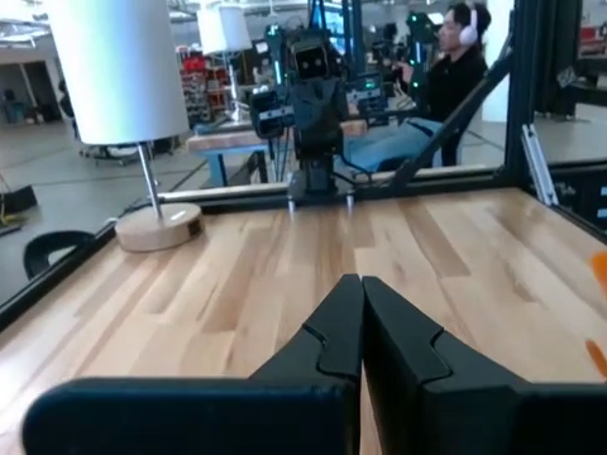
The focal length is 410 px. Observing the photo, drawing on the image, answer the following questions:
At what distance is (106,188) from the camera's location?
435.5cm

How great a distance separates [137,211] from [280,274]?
13.82 inches

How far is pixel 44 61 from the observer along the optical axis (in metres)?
4.802

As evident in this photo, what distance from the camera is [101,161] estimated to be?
540.4 cm

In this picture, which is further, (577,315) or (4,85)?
(4,85)

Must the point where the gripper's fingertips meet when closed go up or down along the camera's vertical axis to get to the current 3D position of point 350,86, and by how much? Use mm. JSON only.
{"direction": "up", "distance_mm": 219}

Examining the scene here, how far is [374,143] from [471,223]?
1768mm

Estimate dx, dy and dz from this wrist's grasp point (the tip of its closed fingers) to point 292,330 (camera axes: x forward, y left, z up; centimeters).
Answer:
(30.8, 2.6, -8.5)

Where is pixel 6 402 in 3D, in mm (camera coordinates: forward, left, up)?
(370, 261, -155)

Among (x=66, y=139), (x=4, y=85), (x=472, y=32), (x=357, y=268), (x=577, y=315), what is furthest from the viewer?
(x=66, y=139)

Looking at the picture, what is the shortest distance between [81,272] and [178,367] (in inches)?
12.58

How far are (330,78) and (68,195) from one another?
4480mm

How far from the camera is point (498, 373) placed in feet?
0.193

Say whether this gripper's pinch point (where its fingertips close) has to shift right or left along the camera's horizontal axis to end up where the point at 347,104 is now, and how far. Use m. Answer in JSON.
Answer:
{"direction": "right", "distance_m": 0.045}

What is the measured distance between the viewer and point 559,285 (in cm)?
42.5

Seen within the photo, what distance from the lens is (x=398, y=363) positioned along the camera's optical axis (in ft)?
0.221

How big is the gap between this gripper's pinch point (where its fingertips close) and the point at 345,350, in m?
0.043

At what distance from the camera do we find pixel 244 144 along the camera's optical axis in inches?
73.36

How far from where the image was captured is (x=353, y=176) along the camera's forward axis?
0.810 metres

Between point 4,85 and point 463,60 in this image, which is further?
point 4,85

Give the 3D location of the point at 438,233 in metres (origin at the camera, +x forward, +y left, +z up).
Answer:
(0.592, -0.198, -0.008)

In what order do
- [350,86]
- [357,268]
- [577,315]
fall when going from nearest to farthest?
[577,315] < [357,268] < [350,86]

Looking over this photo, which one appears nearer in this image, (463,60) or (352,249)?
(352,249)

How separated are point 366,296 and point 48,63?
589.1 centimetres

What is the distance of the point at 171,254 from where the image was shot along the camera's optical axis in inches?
25.11

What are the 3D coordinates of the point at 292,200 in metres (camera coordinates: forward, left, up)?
(0.769, 0.019, 0.051)

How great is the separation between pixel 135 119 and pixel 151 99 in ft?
0.119
